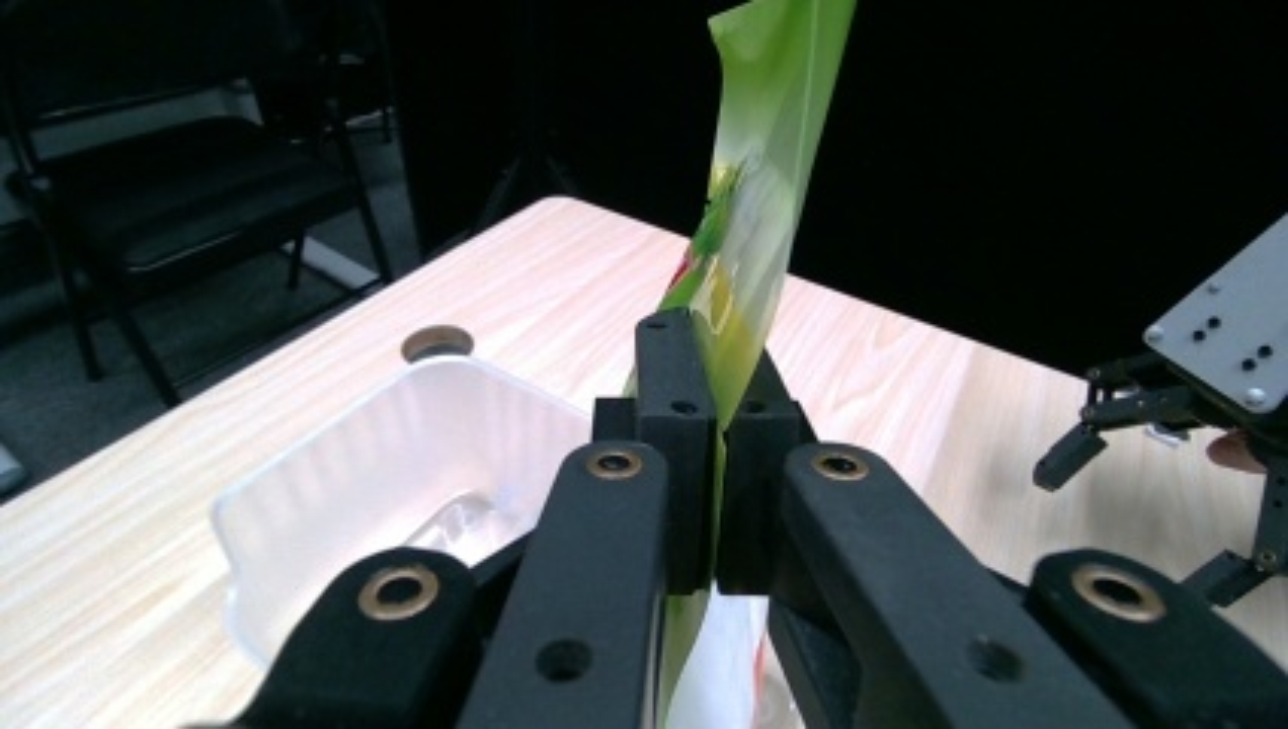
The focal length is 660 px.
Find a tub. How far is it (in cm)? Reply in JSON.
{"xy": [378, 457], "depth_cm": 31.1}
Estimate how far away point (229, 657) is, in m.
0.29
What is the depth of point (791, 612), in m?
0.08
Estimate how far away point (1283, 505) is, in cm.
28.0
